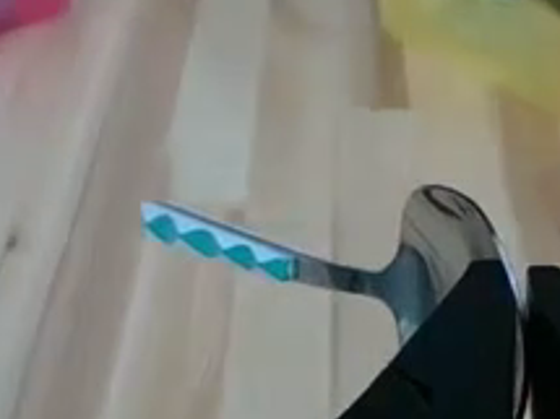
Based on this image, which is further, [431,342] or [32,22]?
[32,22]

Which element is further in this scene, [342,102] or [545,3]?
[545,3]

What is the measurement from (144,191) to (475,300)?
358mm

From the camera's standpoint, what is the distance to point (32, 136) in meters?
0.47

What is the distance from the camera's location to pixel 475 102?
48.9 centimetres

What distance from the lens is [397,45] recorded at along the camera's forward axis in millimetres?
529

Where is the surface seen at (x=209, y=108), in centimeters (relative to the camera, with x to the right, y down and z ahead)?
(-3.7, -5.7, 48.5)

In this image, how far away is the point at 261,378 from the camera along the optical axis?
361 mm

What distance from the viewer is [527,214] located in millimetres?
425

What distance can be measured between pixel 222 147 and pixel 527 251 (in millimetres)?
170

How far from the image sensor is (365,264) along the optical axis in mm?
403

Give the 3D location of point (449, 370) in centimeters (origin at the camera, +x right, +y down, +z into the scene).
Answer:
(1.5, 1.4, 7.5)

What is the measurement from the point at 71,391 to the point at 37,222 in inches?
3.86

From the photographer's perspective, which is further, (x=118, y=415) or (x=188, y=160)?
(x=188, y=160)

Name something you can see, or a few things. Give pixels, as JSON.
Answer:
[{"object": "teal-patterned spoon", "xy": [313, 269]}]

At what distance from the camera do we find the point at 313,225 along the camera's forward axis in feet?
1.38

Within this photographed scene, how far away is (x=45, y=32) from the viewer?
1.749 ft

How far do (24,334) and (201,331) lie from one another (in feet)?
0.23
